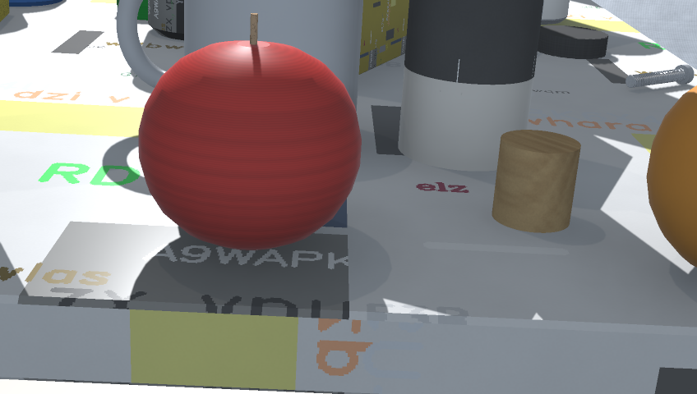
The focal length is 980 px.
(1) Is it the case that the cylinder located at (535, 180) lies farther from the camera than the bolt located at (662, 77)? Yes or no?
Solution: No
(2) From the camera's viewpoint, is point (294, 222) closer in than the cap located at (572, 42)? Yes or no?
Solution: Yes
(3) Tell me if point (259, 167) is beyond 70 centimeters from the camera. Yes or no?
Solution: No
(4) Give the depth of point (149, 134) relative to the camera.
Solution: Around 31.9 centimeters
